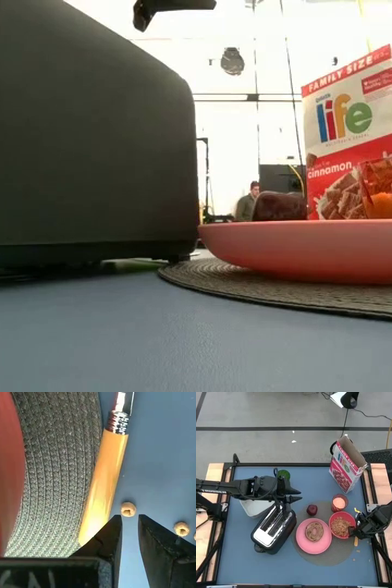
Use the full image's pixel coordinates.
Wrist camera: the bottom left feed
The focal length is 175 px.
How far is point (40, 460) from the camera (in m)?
0.103
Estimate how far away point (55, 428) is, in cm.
9.3
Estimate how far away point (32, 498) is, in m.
0.115
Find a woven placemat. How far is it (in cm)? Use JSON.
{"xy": [54, 473], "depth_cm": 10.8}
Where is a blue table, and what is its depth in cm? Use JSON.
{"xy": [176, 457], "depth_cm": 10.4}
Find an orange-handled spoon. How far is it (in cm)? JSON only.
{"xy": [106, 485], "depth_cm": 10.6}
